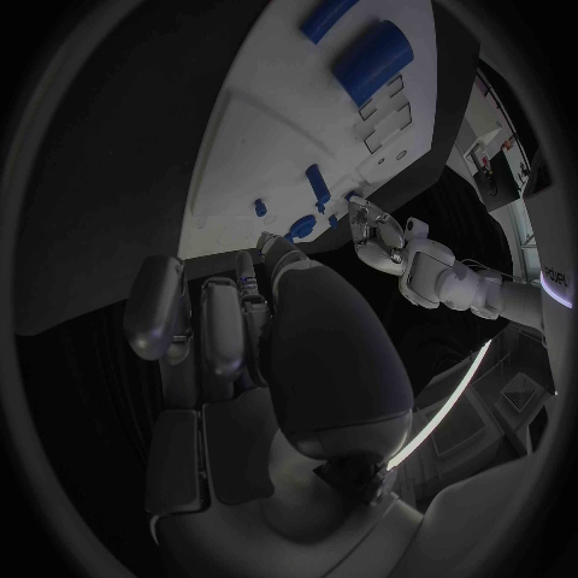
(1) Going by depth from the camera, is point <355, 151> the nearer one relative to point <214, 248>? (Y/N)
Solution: Y
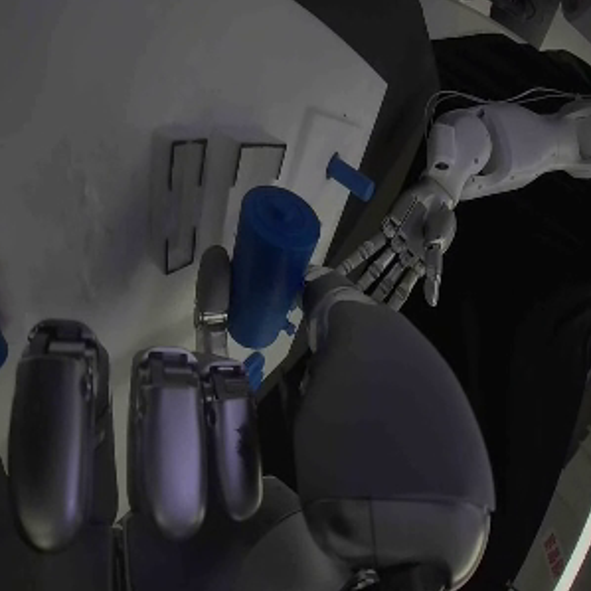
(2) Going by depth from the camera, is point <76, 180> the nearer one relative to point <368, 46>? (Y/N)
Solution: Y
